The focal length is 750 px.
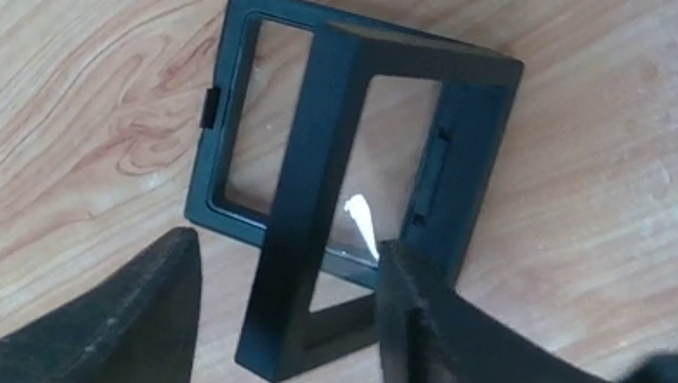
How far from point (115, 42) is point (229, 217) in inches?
2.55

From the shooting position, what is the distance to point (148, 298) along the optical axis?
0.104m

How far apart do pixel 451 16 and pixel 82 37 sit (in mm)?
114

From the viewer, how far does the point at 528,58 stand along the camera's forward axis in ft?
0.613

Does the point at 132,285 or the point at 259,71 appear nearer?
the point at 132,285

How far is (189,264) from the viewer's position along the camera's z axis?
131 millimetres

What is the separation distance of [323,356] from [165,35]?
0.368ft

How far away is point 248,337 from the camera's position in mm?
143

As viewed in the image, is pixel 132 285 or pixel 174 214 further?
pixel 174 214

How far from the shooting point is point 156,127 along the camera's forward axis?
8.80 inches

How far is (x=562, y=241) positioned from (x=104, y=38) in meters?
0.145

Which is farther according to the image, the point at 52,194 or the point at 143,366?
the point at 52,194

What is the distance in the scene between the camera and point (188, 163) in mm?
223

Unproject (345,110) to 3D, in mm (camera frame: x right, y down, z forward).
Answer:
(1, -14, 129)

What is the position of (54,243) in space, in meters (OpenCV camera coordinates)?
(-0.095, 0.017, 0.244)

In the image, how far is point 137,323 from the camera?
96mm

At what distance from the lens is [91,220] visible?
0.780 feet
